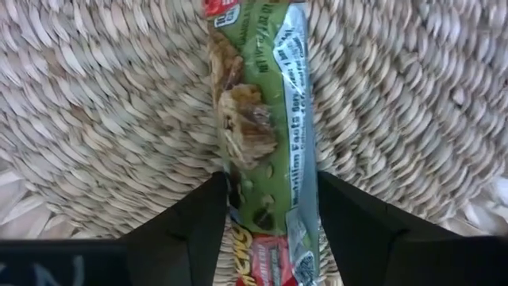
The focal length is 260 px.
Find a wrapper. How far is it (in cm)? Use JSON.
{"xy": [258, 28], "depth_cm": 7.7}
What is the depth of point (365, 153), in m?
0.11
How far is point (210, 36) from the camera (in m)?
0.09
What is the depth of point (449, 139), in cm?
11.2
